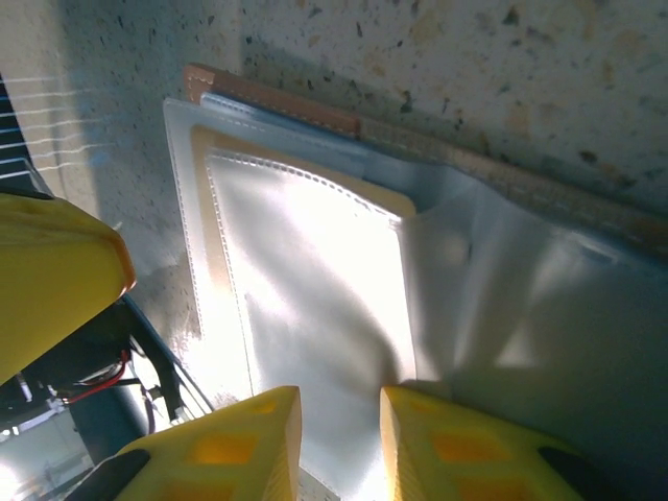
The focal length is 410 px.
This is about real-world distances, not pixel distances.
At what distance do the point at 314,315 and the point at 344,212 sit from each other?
3.3cm

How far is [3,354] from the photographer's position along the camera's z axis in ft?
0.28

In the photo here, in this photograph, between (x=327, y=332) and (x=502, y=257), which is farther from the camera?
(x=327, y=332)

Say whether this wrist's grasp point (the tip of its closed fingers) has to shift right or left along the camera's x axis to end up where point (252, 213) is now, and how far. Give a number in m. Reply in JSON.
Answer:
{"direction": "left", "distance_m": 0.022}

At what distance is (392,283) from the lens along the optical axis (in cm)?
7.7

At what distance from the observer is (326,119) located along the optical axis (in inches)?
3.20

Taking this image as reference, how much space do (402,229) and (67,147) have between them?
1.026ft

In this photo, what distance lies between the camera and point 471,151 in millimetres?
63

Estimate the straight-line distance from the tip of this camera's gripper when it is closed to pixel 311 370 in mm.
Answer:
20

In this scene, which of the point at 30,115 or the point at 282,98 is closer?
the point at 282,98

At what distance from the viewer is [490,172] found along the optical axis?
60 mm

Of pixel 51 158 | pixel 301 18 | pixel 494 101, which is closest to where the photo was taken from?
pixel 494 101

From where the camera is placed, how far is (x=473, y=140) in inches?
2.45

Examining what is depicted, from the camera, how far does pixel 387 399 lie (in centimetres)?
8.2

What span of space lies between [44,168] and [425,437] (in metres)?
0.49

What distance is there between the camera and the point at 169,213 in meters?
0.18

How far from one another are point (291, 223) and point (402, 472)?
0.176ft

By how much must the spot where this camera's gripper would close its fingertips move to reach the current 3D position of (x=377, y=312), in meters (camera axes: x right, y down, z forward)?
(0.007, -0.023, -0.010)

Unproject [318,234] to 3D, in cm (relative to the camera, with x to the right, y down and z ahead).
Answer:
(-0.3, -0.4, 8.6)

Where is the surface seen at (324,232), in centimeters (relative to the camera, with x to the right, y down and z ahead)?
(-0.2, -0.5, 8.5)

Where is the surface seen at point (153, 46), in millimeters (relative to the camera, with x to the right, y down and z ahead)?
(-60, -68, 133)

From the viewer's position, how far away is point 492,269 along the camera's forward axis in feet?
0.21

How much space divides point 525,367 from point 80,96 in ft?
0.82

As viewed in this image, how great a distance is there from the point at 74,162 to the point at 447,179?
313 mm

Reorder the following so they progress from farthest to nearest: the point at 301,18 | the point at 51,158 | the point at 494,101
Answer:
the point at 51,158, the point at 301,18, the point at 494,101

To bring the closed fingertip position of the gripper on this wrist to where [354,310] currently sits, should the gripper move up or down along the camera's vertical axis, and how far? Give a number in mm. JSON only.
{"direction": "up", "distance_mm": 23}
